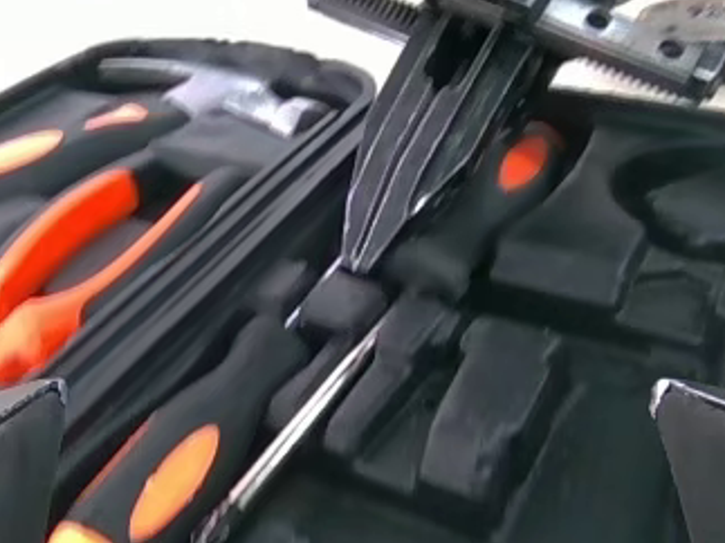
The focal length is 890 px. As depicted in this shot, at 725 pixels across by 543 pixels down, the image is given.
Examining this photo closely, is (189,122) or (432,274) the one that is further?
(189,122)

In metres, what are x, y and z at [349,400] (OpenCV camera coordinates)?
(-0.003, 0.030, 0.202)

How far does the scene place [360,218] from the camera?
0.244 m

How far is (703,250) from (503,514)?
0.102 meters

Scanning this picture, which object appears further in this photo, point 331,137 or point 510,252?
point 331,137

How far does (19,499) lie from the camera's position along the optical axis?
3.28 inches

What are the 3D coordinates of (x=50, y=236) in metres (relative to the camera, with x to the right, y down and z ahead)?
(-0.091, -0.010, 0.257)

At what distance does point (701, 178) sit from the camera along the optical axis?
274 mm

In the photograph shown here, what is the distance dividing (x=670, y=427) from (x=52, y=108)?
0.292 metres

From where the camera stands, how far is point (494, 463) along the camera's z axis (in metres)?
0.185

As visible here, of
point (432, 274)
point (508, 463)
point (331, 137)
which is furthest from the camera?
point (331, 137)

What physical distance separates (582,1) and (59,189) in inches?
6.58

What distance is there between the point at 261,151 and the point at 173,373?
0.106 meters

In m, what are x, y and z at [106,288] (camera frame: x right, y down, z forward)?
(-0.068, 0.005, 0.233)

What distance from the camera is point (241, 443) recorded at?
0.637 ft

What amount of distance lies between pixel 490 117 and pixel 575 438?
0.089m

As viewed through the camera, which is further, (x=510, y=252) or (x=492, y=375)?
(x=510, y=252)

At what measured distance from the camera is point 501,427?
18.9 centimetres

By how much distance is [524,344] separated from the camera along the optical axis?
0.209 metres

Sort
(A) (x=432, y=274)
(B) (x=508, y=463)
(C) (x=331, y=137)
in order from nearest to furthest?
1. (B) (x=508, y=463)
2. (A) (x=432, y=274)
3. (C) (x=331, y=137)

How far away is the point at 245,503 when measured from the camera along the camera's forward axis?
18.2 cm

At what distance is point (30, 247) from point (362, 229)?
0.095 meters

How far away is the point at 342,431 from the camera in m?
0.197
